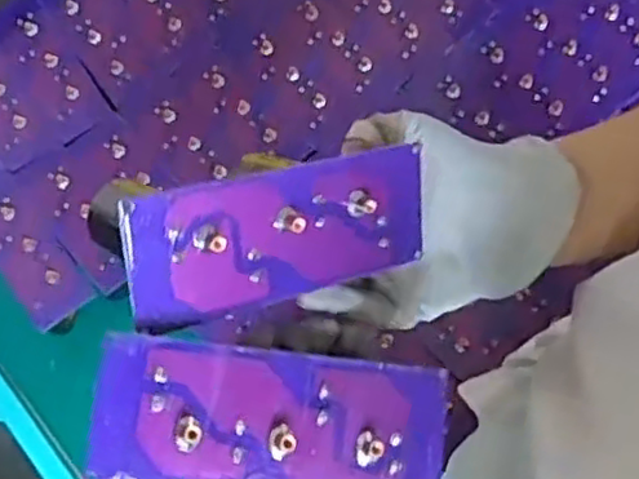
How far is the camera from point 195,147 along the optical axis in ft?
2.340

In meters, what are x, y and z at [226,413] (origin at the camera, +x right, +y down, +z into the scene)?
(-0.034, 0.064, 0.297)

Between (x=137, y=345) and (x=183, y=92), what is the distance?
477 mm

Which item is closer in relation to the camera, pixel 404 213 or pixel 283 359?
pixel 283 359

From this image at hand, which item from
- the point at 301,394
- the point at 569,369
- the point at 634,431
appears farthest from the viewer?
the point at 569,369

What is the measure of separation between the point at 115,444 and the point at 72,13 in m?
0.558

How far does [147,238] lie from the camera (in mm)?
296

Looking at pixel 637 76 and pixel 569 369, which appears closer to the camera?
pixel 569 369

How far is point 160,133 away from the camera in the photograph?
71.7 centimetres

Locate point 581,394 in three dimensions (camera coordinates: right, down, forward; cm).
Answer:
(10.0, 5.9, 31.8)

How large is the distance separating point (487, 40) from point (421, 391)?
0.500 meters

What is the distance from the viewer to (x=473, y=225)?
388mm

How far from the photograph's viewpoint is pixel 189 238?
30.5 cm

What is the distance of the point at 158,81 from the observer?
0.737 m

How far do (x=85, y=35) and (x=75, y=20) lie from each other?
17 mm

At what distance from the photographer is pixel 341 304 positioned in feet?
1.135

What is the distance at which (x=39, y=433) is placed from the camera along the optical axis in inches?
26.27

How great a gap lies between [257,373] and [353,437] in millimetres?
45

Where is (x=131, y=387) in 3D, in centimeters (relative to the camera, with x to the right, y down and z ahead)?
(-6.7, 5.3, 28.7)

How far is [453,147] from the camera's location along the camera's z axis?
1.293ft

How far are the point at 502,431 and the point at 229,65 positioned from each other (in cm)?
41.4

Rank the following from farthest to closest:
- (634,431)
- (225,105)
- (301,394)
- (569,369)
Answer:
(225,105), (569,369), (301,394), (634,431)

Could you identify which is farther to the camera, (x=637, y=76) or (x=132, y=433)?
(x=637, y=76)
